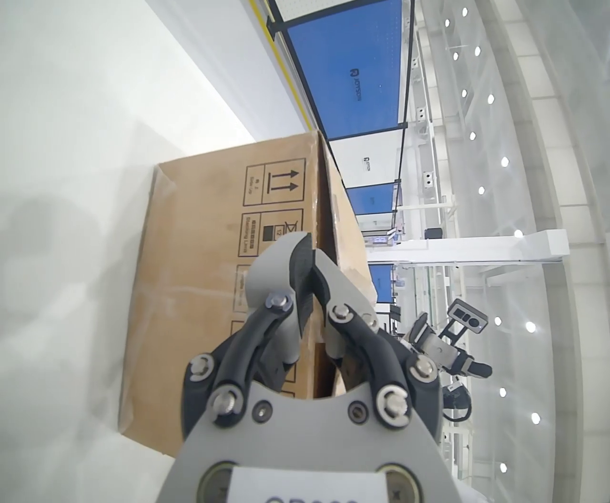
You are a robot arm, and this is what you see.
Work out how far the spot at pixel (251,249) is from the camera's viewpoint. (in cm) 17.1
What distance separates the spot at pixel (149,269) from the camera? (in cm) 19.2
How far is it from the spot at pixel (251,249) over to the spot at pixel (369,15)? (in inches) 93.4
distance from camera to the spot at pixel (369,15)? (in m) 1.626
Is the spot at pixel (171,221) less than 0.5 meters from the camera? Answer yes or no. Yes.
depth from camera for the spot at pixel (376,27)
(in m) 1.700
